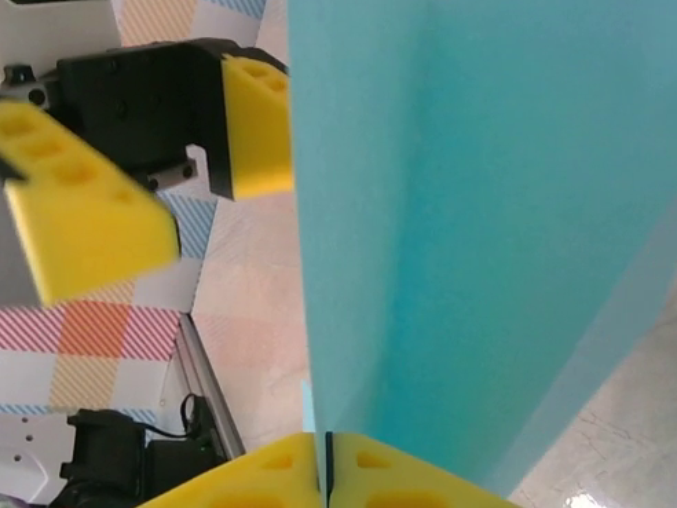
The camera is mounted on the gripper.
(1) The point at (639, 282) — depth in inches? Answer in JSON.
Solution: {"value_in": 7.3}
(2) Checking: how far is the point at (211, 329) from my camera right now in inches? Answer in JSON.
Solution: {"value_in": 25.9}
(3) From the camera's point of view, which is nearer: the point at (102, 182) or the point at (201, 207)? Answer in JSON.
Solution: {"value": "point at (102, 182)"}
(4) Compute the norm of the vector from the point at (202, 295) to the point at (211, 329). In inches, please. Answer in JSON.
Solution: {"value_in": 3.1}
